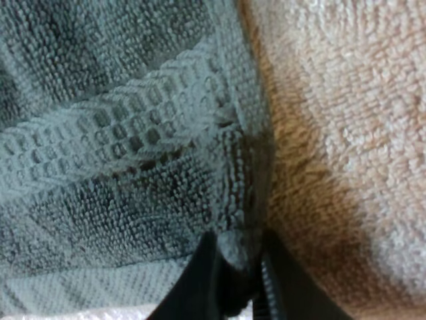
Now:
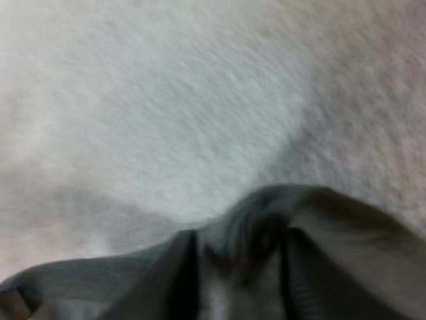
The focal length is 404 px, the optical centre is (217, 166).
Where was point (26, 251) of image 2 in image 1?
out of view
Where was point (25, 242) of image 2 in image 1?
out of view
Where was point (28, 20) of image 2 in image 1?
out of view
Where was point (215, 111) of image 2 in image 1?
out of view
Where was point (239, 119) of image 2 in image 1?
out of view
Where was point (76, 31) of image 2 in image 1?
out of view
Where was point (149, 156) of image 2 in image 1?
out of view
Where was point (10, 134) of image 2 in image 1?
out of view
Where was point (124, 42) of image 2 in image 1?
out of view
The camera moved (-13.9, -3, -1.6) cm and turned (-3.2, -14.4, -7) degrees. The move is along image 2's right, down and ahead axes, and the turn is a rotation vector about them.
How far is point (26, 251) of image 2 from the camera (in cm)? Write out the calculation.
Match in image 1: out of view, so can't triangulate
Estimated depth ≈ 44.2 cm
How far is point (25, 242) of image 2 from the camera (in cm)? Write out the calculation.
Match in image 1: out of view, so can't triangulate
Estimated depth ≈ 43.6 cm
